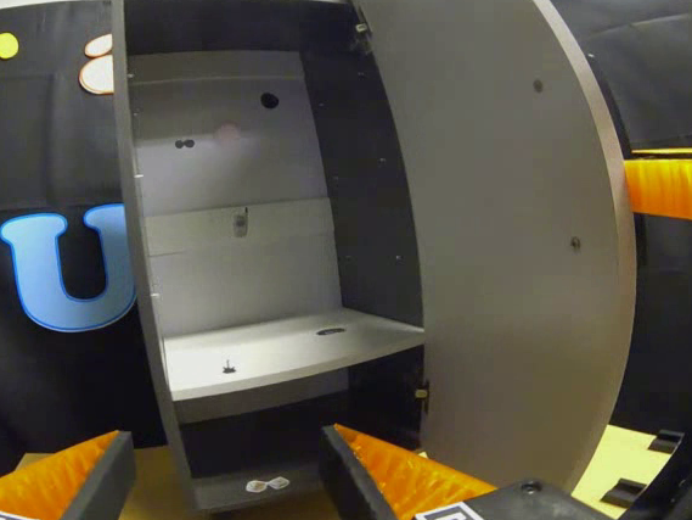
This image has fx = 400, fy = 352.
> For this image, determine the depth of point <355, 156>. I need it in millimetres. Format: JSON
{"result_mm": 641}
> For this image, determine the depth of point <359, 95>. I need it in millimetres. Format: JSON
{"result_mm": 584}
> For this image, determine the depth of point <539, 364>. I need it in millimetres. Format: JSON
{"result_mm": 371}
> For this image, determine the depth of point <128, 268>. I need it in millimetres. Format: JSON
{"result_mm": 744}
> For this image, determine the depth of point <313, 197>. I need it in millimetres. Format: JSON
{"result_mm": 753}
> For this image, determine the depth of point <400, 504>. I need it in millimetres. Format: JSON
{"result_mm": 91}
